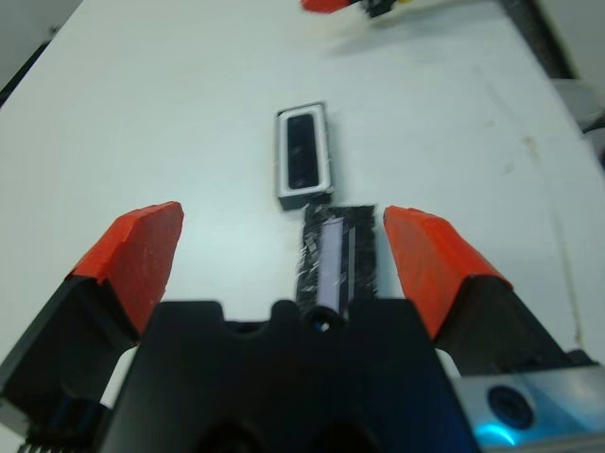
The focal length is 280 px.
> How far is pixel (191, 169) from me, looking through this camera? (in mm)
Around 302 millimetres.
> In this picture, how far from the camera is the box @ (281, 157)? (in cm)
Around 24.9 centimetres.
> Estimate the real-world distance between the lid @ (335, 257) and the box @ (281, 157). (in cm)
Around 10.4 centimetres.
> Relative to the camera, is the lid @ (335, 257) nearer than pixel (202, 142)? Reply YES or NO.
YES.
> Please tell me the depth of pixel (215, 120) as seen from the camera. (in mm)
Around 329 millimetres.
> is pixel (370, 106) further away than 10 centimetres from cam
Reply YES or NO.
YES.
